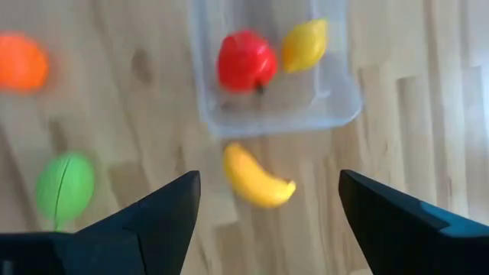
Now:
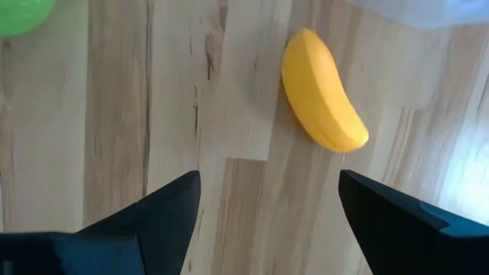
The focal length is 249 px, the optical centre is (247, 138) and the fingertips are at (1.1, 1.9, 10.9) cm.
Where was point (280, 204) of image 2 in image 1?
[257, 245]
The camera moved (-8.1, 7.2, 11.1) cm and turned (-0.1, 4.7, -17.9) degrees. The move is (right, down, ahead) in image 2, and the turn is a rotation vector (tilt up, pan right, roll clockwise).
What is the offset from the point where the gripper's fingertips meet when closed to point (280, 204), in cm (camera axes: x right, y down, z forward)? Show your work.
In image 1: (257, 245)
Lens distortion: small
Without the rotation = (257, 245) rotated by (0.1, -4.7, 17.9) degrees = (203, 240)
Disparity in x = 203 − 280 = -77 px
Pixels from centre = 203 − 247 = -44 px
Depth = (focal length × move right − pixels from centre × move ahead) ÷ disparity = (249 × (-8.1) − (-44) × 11.1) ÷ (-77) = (-2016.9 − (-488.4)) ÷ (-77) = -1528.5 ÷ (-77) = 19.9 cm
Right of the camera = (x − centre x) × depth ÷ focal length = (280 − 247) × 19.9 ÷ 249 = 2.6 cm
Down from the camera = (y − centre y) × depth ÷ focal length = (204 − 138) × 19.9 ÷ 249 = 5.3 cm
From the fingertips = (right, down, depth) − fingertips = (2.6, 5.3, 19.9) − (1.1, 1.9, 10.9) = (1.5, 3.4, 9.0) cm
Would the fingertips close on that exact spot? no
